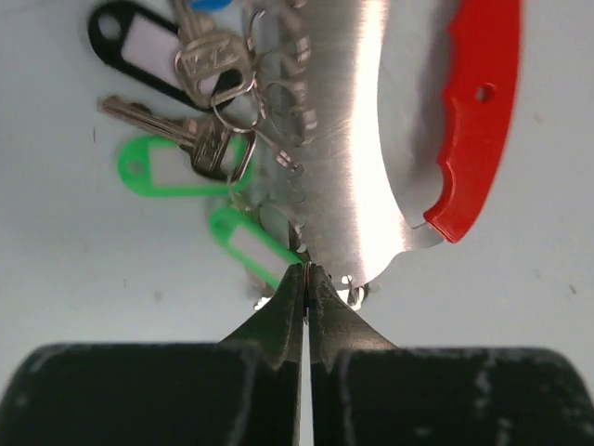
Straight-line distance, the surface at (x=444, y=313) to the surface at (x=362, y=70): 141mm.
Of the surface at (x=329, y=338) and the surface at (x=58, y=304), nearest the camera position is the surface at (x=329, y=338).
Comparing the surface at (x=444, y=313) and the surface at (x=362, y=70), the smaller distance from the camera belongs to the surface at (x=362, y=70).
The depth of the surface at (x=164, y=192) is 157mm.
In camera coordinates, the surface at (x=312, y=119) has a depth of 142mm.
Judging by eye, the surface at (x=283, y=106) is 141mm from the camera.
